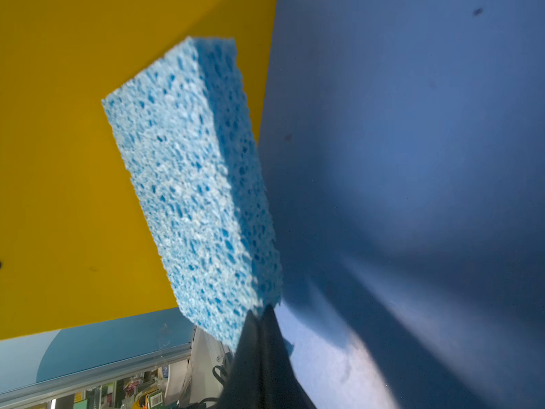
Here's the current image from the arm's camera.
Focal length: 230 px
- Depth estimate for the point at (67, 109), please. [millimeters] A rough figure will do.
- Approx. 96 mm
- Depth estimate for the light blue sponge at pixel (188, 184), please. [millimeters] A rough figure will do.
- Approx. 87 mm
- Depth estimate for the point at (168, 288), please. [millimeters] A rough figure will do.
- Approx. 139 mm
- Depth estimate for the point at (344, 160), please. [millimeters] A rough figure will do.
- Approx. 94 mm
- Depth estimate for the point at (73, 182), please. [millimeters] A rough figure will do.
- Approx. 103 mm
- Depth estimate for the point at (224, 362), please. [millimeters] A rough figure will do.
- Approx. 533 mm
